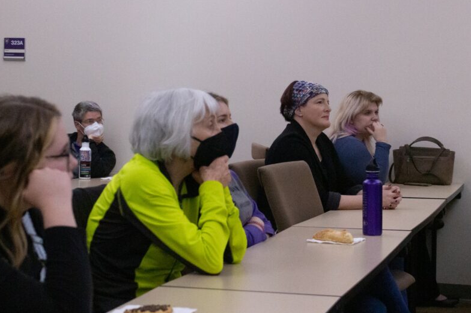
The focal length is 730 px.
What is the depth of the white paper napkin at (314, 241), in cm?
264.9
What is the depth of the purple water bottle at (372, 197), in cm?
278.9
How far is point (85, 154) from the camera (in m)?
5.043
